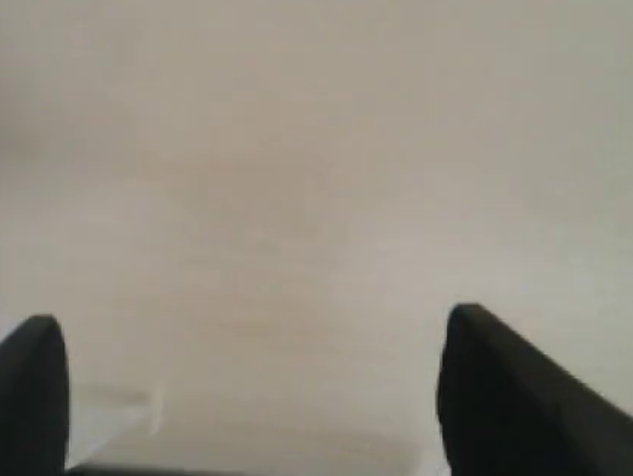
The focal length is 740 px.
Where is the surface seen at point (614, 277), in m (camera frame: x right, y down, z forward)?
(0.063, 0.008, 0.165)

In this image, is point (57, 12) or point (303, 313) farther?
point (303, 313)

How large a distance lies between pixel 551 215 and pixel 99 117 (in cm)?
8.9

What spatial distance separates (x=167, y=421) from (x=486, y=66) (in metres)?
0.129

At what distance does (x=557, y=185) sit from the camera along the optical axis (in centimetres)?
14.4

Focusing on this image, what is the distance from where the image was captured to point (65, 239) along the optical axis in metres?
0.145

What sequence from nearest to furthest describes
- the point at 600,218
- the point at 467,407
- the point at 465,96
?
the point at 467,407
the point at 465,96
the point at 600,218

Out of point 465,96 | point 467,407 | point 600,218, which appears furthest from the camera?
point 600,218

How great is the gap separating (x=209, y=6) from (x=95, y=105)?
0.090 feet

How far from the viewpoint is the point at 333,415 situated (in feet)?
0.670

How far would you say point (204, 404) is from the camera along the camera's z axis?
7.69 inches

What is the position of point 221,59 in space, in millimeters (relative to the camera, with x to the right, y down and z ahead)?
(-15, -29, 116)

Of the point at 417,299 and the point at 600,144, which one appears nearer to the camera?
the point at 600,144

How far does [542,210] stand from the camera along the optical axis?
15.0cm

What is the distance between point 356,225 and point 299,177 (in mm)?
18

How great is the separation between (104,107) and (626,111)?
88mm

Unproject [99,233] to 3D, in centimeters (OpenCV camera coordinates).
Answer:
(-4.3, -0.1, 14.4)

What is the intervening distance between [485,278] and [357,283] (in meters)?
0.028

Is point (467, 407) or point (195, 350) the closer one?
point (467, 407)

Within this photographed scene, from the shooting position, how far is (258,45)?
0.115 metres

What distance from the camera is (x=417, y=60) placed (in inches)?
4.66

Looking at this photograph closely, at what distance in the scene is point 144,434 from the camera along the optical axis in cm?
20.4

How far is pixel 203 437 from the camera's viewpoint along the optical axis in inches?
8.21
